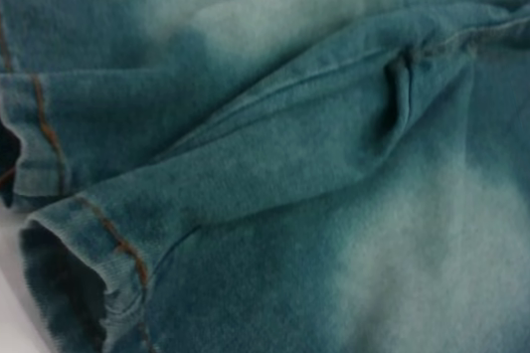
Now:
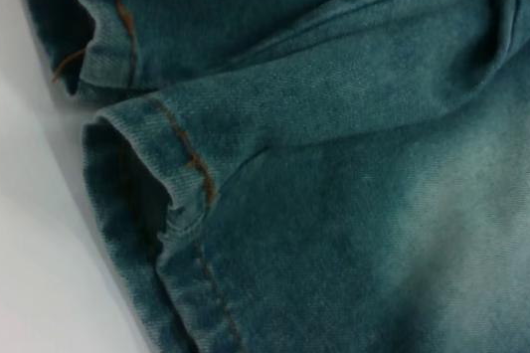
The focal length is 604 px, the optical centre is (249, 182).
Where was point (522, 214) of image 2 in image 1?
[453, 260]
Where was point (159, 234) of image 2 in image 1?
[101, 320]
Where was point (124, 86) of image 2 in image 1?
[56, 193]
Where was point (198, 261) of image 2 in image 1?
[144, 343]
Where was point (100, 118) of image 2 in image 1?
[32, 221]
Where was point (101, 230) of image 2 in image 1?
[47, 326]
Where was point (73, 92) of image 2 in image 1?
[9, 206]
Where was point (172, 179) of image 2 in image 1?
[103, 265]
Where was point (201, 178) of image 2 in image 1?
[132, 261]
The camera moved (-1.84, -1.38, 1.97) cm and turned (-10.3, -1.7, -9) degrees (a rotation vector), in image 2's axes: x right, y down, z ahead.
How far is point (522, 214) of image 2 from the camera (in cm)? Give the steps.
Same point in image 1: (453, 260)
Lens distortion: small
With the camera's turn undone = (453, 260) rotated by (10.3, 1.7, 9) degrees = (464, 184)
Disparity in x = 464 - 522 = -58 px
Pixels from centre = 464 - 249 = 215 px
Depth = (focal length · move right - pixels from centre · move ahead) / disparity = (604 · (-1.84) - 215 · 1.97) / (-58) = (-1111.36 - 423.55) / (-58) = -1534.91 / (-58) = 26.5 cm
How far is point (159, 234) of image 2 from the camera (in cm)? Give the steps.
Same point in image 1: (101, 320)
Lens distortion: small
With the camera's turn undone = (101, 320) rotated by (10.3, 1.7, 9) degrees = (112, 186)
Disparity in y = 186 - 234 = -48 px
Pixels from centre = 186 - 182 = 4 px
Depth = (focal length · move down - pixels from centre · move ahead) / disparity = (604 · (-1.38) - 4 · 1.97) / (-48) = (-833.52 - 7.88) / (-48) = -841.4 / (-48) = 17.5 cm
